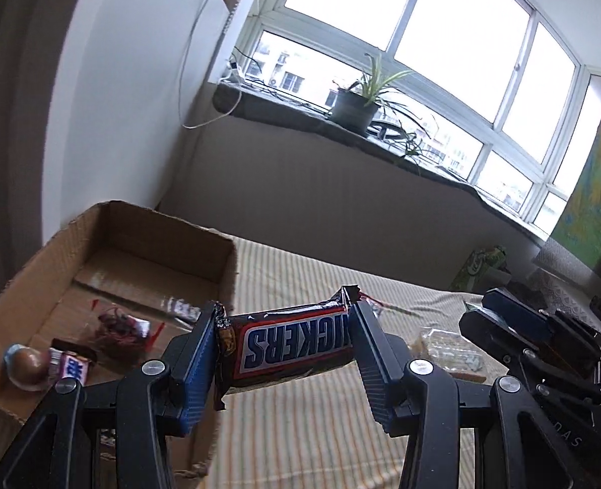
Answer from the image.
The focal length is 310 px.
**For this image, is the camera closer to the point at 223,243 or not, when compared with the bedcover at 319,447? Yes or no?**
No

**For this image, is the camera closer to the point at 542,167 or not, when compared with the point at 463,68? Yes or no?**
No

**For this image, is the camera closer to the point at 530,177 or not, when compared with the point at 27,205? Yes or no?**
No

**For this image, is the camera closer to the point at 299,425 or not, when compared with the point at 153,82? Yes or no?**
Yes

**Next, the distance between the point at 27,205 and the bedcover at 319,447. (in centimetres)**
roughly 30.3 cm

